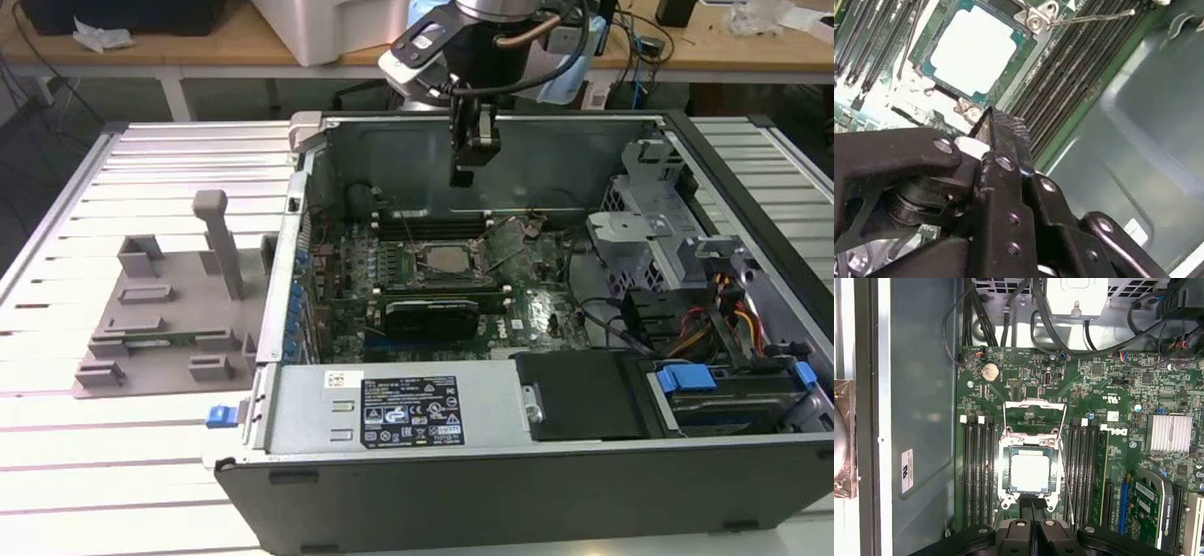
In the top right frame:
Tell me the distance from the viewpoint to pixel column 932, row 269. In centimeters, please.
Roughly 7.7 centimeters.

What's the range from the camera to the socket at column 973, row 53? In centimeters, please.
Roughly 25.4 centimeters.

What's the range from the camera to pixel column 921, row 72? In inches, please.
Roughly 10.1 inches.

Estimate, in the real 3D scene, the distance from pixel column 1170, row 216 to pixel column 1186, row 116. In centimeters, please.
Roughly 5.7 centimeters.

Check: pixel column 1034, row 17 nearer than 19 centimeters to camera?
No.

